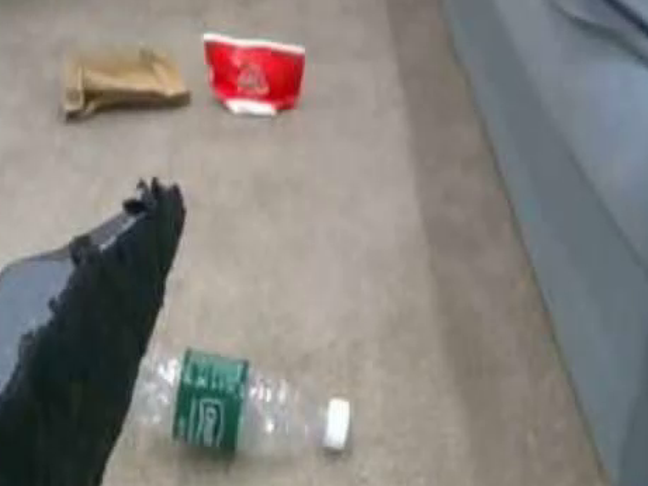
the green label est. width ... 52 millimetres
